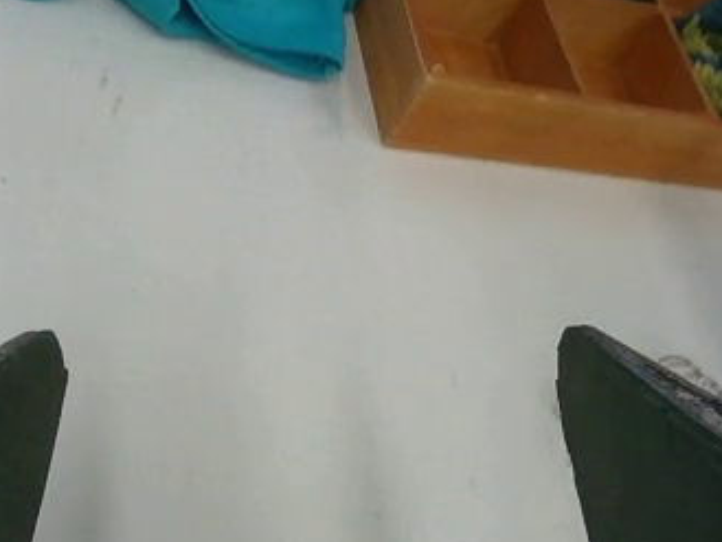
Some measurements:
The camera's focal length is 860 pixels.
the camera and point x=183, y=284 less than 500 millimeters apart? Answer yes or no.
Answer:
Yes.
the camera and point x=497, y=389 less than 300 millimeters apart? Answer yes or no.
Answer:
No.
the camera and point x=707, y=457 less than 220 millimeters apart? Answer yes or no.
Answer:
Yes.
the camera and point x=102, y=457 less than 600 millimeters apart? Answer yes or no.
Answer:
Yes.
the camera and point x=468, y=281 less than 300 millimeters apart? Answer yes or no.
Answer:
No.
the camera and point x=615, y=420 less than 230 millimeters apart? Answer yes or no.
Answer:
Yes.
